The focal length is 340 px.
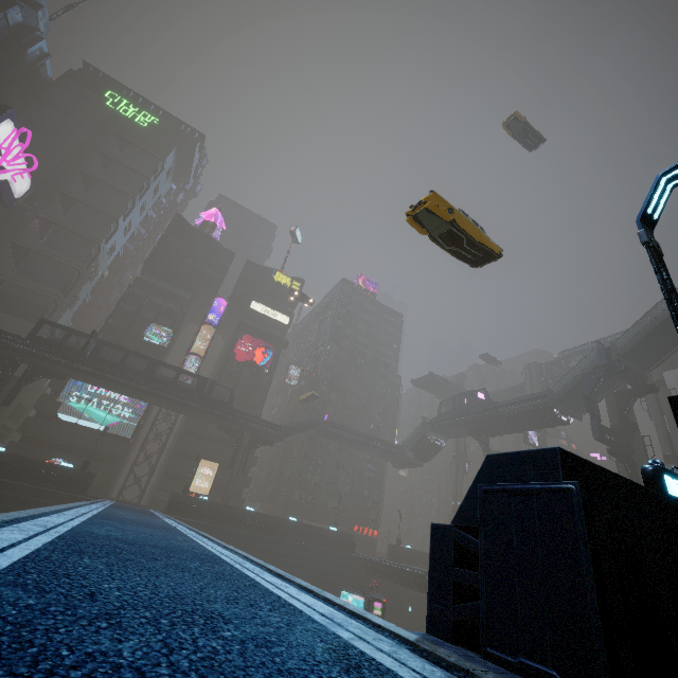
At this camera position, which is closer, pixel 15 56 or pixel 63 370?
pixel 63 370

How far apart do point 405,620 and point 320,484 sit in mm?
21055

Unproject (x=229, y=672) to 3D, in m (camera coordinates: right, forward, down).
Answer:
(-0.60, 1.84, 1.81)

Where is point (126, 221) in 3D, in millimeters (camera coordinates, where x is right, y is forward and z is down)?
(-40061, 63938, -22078)

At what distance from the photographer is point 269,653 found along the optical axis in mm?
2254

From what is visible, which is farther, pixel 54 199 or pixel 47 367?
pixel 54 199

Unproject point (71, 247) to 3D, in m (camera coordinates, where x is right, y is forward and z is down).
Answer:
(-43.32, 54.91, -14.84)

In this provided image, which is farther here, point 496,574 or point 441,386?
point 441,386

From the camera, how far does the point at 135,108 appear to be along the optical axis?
69.9 metres

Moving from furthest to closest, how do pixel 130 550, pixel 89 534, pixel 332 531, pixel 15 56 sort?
pixel 15 56 > pixel 332 531 > pixel 89 534 > pixel 130 550

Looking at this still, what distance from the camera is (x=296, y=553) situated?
4022 cm

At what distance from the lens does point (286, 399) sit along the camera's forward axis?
74.1m

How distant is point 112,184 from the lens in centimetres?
6159

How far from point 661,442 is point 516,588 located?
168 feet

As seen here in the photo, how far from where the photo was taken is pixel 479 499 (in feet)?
13.5

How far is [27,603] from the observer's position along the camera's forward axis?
2.17m

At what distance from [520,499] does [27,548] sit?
17.9ft

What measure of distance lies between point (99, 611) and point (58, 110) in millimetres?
88939

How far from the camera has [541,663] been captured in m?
2.95

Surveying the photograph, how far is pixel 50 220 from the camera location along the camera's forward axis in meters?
54.3

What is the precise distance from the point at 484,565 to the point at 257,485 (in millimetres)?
65770

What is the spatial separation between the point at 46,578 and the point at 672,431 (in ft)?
180

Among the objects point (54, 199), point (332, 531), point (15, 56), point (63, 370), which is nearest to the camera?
point (63, 370)
